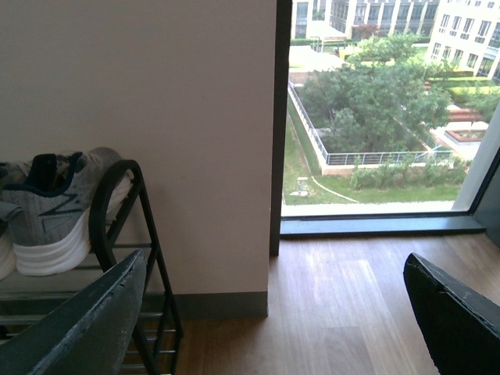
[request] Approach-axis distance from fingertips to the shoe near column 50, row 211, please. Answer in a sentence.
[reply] Counting only the direction the gripper points, the shoe near column 50, row 211 is ahead of the jaw tips by 211 mm.
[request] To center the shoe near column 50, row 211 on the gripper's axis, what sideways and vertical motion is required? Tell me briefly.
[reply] It's 232 mm left and 123 mm down.
